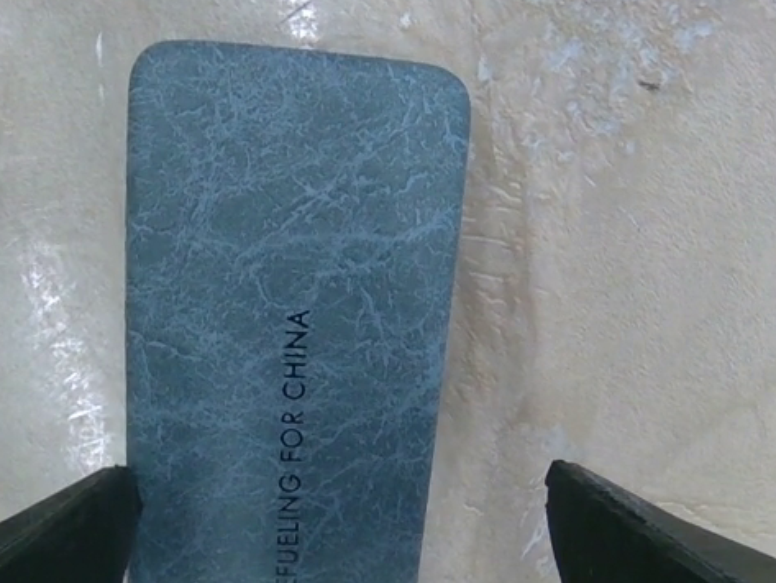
the grey case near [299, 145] side-to-side offset from the jaws: Left by 0.6 cm.
distance camera to the grey case: 13.4 cm.
